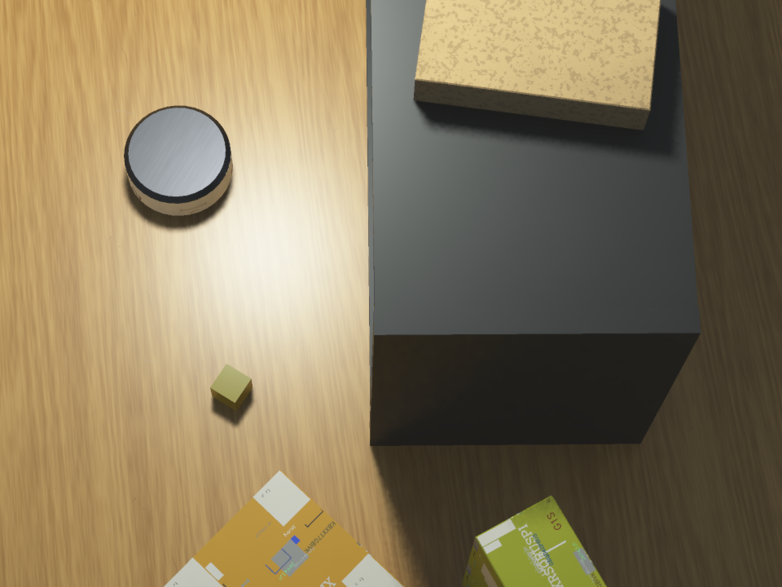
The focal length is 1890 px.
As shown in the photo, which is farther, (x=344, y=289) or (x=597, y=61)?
(x=344, y=289)

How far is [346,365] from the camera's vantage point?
148.3 centimetres

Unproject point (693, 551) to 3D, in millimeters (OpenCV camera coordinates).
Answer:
(230, 196, 1438)

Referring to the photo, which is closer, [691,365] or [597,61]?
[597,61]

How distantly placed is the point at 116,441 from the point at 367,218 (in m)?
0.268

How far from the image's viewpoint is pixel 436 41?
124.7 centimetres

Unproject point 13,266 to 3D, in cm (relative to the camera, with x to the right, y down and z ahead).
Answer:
(-30.0, -2.2, 150.5)

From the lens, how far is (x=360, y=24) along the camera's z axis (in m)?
1.585

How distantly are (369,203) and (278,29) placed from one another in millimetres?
181

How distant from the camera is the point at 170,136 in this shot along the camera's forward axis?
1508 millimetres

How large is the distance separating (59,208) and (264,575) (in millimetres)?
349

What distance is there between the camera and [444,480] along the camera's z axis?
1453 mm

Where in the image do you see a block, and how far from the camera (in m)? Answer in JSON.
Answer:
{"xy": [231, 387], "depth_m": 1.451}

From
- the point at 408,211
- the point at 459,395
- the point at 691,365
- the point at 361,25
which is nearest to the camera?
the point at 408,211

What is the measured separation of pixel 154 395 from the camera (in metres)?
1.471

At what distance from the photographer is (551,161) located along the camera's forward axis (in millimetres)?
1254

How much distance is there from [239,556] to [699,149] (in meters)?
0.503

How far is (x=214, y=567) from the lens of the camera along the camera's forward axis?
4.588ft
